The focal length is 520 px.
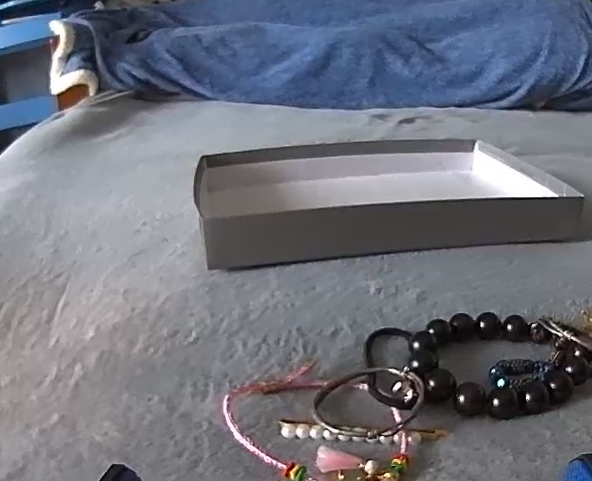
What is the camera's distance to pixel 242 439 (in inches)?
7.51

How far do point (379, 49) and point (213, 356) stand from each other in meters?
1.024

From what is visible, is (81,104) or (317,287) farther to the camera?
(81,104)

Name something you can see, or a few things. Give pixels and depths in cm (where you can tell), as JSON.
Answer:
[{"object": "black bead bracelet", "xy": [478, 365]}, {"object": "thin metal bangle", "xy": [366, 407]}, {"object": "pink cord bracelet", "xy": [270, 440]}, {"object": "grey bedspread", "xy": [36, 356], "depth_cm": 25.1}, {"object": "tray", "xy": [387, 240], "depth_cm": 34.3}]

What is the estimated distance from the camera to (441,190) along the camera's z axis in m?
0.474

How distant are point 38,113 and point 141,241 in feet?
5.456

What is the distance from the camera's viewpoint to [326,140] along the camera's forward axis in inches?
27.37

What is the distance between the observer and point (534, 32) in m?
1.059

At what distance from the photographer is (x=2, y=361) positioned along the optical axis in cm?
24.7

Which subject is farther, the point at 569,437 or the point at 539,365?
the point at 539,365

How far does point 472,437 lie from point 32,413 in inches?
7.69

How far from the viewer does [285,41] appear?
114.8cm

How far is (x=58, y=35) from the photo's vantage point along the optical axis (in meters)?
1.025

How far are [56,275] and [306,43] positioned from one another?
943 millimetres

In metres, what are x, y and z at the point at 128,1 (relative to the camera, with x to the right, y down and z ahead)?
(-0.601, -0.858, 1.617)

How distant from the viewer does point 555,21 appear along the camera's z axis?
1054 millimetres

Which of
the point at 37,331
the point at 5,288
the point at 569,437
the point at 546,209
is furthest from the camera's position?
the point at 546,209

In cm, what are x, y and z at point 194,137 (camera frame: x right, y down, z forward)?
(-14.9, -15.3, 73.9)
